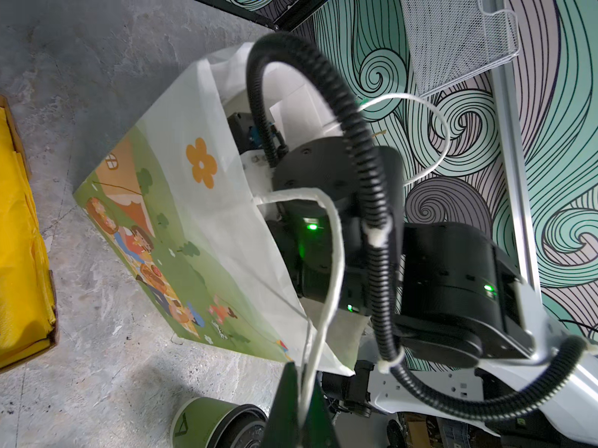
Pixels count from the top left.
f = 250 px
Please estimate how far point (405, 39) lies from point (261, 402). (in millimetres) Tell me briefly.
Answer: From point (405, 39) to point (261, 402) it is 747 mm.
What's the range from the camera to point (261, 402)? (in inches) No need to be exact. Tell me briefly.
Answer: The range from the camera to point (261, 402) is 17 in.
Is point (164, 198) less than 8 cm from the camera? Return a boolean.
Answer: false
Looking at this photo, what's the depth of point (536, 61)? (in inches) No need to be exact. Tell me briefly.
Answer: The camera sees point (536, 61) at a depth of 19 in.
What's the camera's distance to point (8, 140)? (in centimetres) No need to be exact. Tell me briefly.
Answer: Measured from the camera, point (8, 140) is 22 cm away.
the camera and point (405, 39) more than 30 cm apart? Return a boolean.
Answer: true
